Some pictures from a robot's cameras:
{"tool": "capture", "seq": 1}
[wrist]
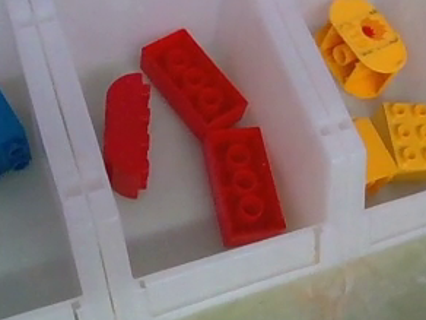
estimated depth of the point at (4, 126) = 0.300 m.
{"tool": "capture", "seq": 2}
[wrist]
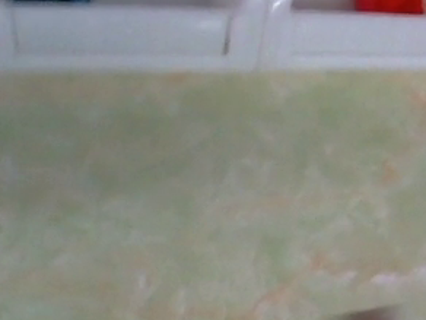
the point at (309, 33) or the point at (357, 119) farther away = The point at (357, 119).
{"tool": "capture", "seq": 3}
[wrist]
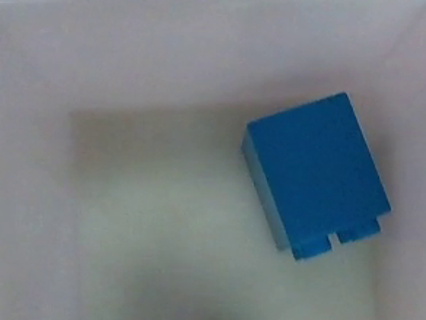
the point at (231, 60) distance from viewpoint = 0.162 m.
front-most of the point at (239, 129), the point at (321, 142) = The point at (321, 142).
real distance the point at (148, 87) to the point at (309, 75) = 0.050 m.
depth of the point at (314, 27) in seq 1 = 0.402 m.
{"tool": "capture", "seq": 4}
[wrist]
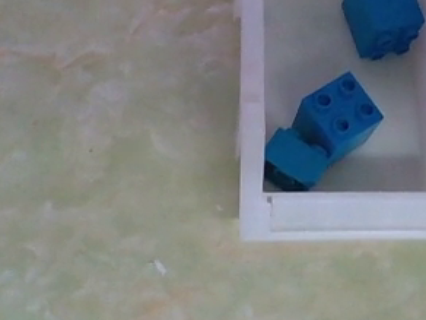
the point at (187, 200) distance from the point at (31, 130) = 0.097 m.
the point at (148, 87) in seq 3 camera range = 0.179 m.
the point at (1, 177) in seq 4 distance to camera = 0.325 m.
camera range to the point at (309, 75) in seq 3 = 0.174 m.
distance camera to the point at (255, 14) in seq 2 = 0.257 m.
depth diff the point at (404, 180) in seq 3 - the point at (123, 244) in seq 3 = -0.034 m.
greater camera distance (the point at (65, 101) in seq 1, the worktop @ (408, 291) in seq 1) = The worktop @ (408, 291) in seq 1.
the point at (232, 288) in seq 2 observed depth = 0.272 m.
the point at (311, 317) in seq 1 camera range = 0.314 m.
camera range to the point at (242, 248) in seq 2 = 0.278 m.
